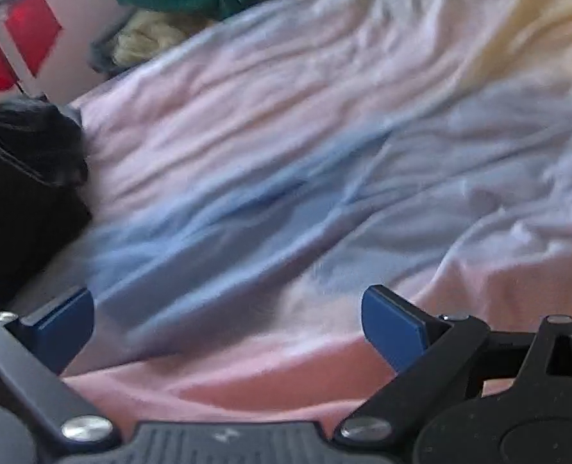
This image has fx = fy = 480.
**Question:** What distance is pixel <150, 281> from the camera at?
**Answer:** 27.5 cm

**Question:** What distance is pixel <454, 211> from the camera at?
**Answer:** 26.6 cm

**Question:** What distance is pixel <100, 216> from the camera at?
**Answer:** 40.5 cm

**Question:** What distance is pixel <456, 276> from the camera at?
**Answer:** 22.6 cm

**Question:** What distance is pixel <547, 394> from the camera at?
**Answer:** 6.4 cm

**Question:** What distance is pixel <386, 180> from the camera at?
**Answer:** 30.8 cm

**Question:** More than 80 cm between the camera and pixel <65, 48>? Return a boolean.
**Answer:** true

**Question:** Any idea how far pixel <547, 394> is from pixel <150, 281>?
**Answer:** 24.4 cm

